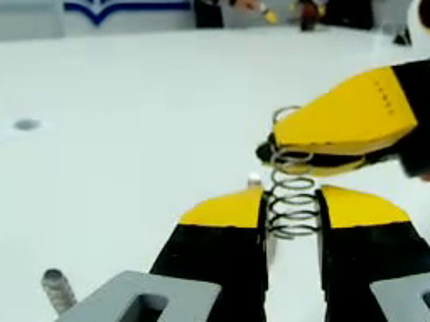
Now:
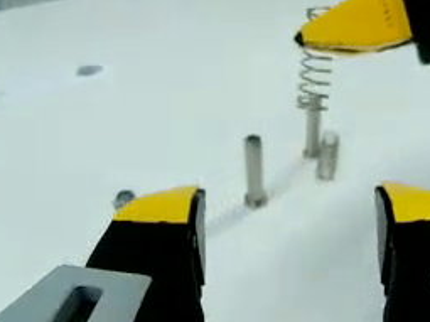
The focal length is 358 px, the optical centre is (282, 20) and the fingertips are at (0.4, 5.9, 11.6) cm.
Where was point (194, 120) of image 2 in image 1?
[134, 190]
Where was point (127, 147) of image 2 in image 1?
[65, 213]
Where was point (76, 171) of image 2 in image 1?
[10, 234]
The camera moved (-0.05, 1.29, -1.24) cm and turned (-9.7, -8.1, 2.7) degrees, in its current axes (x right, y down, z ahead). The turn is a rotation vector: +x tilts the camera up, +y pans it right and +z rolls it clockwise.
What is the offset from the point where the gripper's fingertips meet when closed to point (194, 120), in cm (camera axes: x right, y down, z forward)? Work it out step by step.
Same point in image 1: (134, 190)
Lens distortion: too large to triangulate
Depth by eye ≈ 34.9 cm
Right of the camera ≈ -9.0 cm
Down from the camera ≈ 10.2 cm
Offset = (right, down, depth) − fingertips = (-9.0, 10.2, 34.9) − (0.4, 5.9, 11.6) = (-9.4, 4.3, 23.3) cm
Between the fingers? no
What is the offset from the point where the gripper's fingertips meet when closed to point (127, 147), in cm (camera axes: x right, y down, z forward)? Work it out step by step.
Same point in image 1: (65, 213)
Lens distortion: too large to triangulate
Depth by eye ≈ 29.4 cm
Right of the camera ≈ -14.4 cm
Down from the camera ≈ 11.7 cm
Offset = (right, down, depth) − fingertips = (-14.4, 11.7, 29.4) − (0.4, 5.9, 11.6) = (-14.8, 5.8, 17.8) cm
Between the fingers? no
